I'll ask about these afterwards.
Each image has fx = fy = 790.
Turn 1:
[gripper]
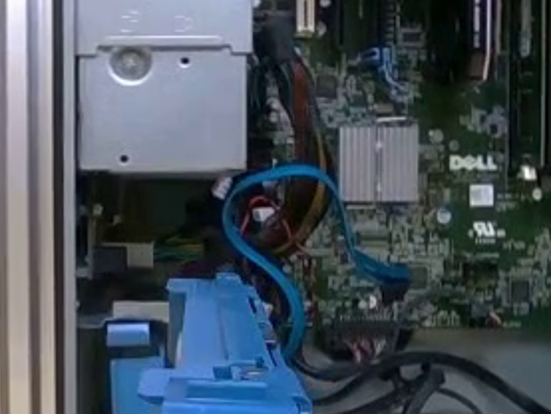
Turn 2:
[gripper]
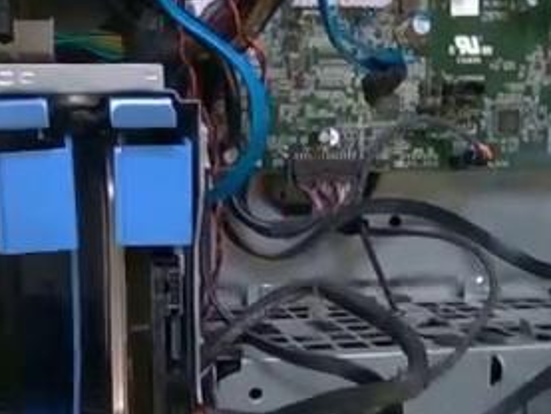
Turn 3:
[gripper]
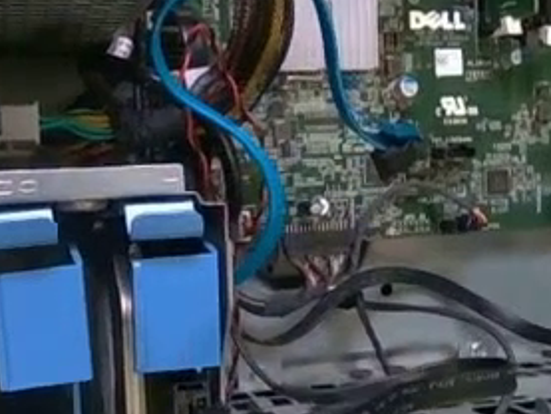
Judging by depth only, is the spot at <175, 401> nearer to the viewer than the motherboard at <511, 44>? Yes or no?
yes
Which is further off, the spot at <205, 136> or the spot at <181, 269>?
the spot at <205, 136>
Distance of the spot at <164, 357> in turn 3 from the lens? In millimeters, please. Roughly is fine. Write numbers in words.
one hundred seventy-seven millimetres
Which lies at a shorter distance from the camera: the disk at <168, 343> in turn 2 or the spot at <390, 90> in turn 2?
the disk at <168, 343> in turn 2
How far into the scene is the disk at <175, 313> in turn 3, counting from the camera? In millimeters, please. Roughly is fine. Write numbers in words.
one hundred seventy-seven millimetres
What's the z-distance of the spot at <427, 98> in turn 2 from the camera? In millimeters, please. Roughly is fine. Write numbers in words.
three hundred sixty-nine millimetres
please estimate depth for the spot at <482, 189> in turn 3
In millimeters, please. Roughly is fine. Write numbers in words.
three hundred sixty-five millimetres
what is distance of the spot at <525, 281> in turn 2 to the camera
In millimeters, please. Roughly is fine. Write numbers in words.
three hundred eighty-seven millimetres
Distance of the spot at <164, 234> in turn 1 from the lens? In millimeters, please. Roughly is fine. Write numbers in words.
four hundred twenty-seven millimetres
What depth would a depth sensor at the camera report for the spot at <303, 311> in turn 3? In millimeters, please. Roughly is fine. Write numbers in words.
three hundred forty-five millimetres
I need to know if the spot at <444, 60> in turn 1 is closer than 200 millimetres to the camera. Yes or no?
no
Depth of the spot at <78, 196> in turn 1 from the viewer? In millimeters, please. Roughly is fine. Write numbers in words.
two hundred ninety-nine millimetres
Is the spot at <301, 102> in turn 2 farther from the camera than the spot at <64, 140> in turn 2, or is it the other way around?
the spot at <301, 102> in turn 2
